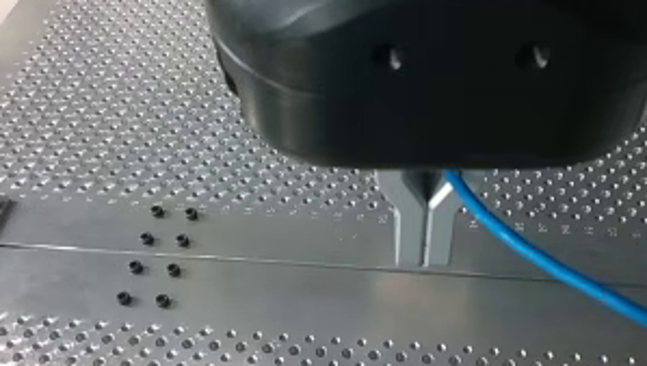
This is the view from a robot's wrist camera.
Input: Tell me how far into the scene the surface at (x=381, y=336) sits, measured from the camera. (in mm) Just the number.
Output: 493
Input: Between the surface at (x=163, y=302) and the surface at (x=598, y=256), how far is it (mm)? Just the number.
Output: 357
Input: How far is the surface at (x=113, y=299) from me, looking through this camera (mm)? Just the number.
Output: 527
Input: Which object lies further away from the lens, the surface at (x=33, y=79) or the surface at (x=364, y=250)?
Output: surface at (x=33, y=79)
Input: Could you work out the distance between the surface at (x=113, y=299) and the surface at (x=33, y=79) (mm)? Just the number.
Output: 313
